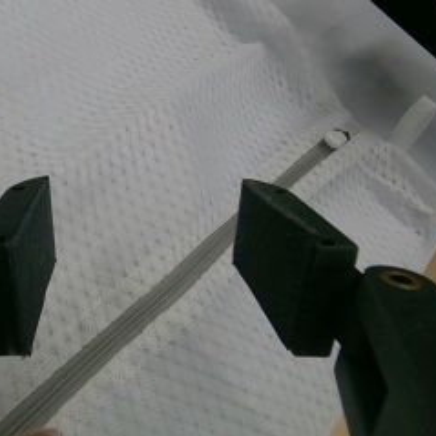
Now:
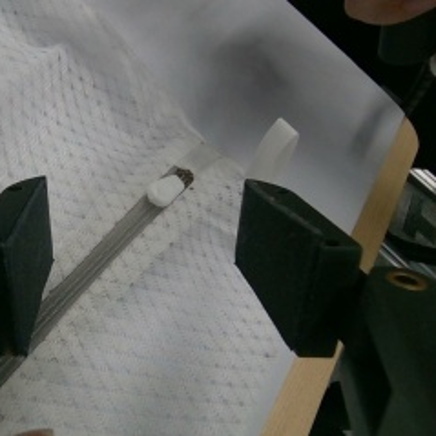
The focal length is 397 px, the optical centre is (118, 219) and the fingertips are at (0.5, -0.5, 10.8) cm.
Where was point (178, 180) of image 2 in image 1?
[342, 135]
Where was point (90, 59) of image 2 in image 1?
[277, 54]
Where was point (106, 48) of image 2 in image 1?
[294, 45]
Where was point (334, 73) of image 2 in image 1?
out of view
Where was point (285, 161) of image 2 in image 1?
[420, 131]
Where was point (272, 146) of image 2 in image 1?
[414, 116]
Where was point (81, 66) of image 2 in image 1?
[271, 58]
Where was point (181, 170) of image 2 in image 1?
[340, 132]
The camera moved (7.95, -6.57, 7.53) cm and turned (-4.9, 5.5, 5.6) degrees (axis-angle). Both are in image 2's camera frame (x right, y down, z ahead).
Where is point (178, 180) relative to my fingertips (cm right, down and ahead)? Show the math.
In image 1: (342, 135)
Lens distortion: small
With the camera's turn undone = (342, 135) rotated by (4.9, -5.5, -5.6) degrees = (288, 84)
Parallax in x = 288 - 178 = 110 px
Pixels from centre = 288 - 118 = 170 px
Depth = (focal length * move right - pixels from centre * move ahead) / parallax = (397 * 7.95 - 170 * 7.53) / 110 = (3156.15 - 1280.1) / 110 = 1876.05 / 110 = 17.1 cm
Right of the camera = (x - centre x) * depth / focal length = (178 - 118) * 17.1 / 397 = 2.6 cm
Down from the camera = (y - centre y) * depth / focal length = (180 - 219) * 17.1 / 397 = -1.7 cm
From the fingertips = (right, down, depth) - fingertips = (2.6, -1.7, 17.1) - (0.5, -0.5, 10.8) = (2.1, -1.2, 6.3) cm
If I closed now, would that point be between the fingertips? no
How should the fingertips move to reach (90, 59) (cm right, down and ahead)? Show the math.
In image 1: (277, 54)
Lens distortion: small
With the camera's turn undone = (277, 54) rotated by (4.9, -5.5, -5.6) degrees = (221, 5)
Parallax in x = 221 - 90 = 131 px
Pixels from centre = 221 - 118 = 103 px
Depth = (focal length * move right - pixels from centre * move ahead) / parallax = (397 * 7.95 - 103 * 7.53) / 131 = (3156.15 - 775.59) / 131 = 2380.56 / 131 = 18.2 cm
Right of the camera = (x - centre x) * depth / focal length = (90 - 118) * 18.2 / 397 = -1.3 cm
Down from the camera = (y - centre y) * depth / focal length = (59 - 219) * 18.2 / 397 = -7.3 cm
From the fingertips = (right, down, depth) - fingertips = (-1.3, -7.3, 18.2) - (0.5, -0.5, 10.8) = (-1.8, -6.8, 7.4) cm
If I closed now, would that point be between the fingertips? no
